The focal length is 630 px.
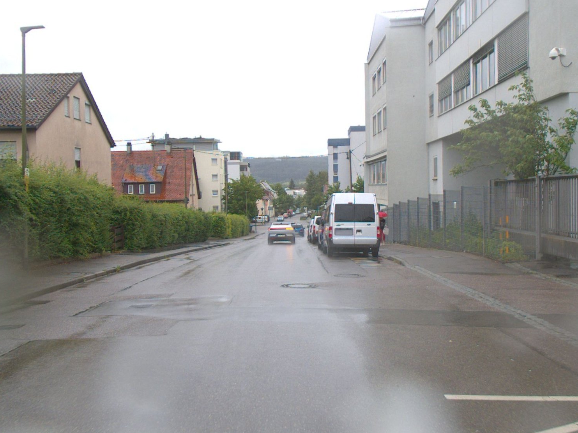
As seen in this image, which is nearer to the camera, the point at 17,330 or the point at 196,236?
the point at 17,330

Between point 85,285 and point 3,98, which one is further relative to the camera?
point 3,98

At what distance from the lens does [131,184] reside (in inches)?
2614

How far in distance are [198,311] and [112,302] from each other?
2.59 metres

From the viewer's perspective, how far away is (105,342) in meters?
7.85

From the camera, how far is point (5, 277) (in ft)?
51.5

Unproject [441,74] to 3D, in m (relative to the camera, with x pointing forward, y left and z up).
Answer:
(38.37, -9.29, 8.31)

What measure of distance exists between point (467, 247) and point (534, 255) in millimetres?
3345

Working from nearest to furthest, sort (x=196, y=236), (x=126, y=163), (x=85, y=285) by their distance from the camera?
(x=85, y=285) → (x=196, y=236) → (x=126, y=163)

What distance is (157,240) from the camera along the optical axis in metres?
31.6

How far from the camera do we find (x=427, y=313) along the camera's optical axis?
30.9 ft

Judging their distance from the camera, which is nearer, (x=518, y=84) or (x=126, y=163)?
(x=518, y=84)

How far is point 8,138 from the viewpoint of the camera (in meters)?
27.6

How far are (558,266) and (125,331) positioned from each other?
39.0 ft

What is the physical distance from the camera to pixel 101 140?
3733 cm

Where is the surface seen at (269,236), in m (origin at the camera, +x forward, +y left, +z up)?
(44.31, 1.35, -1.38)

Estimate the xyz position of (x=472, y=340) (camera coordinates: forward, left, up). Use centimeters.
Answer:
(743, -217, -139)

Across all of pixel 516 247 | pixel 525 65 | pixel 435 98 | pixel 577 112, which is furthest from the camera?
pixel 435 98

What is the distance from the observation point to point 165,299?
1190cm

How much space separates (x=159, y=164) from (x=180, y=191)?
4673mm

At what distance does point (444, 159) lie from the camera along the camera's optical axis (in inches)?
1571

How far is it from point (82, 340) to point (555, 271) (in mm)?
11721

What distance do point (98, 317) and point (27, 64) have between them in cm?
968
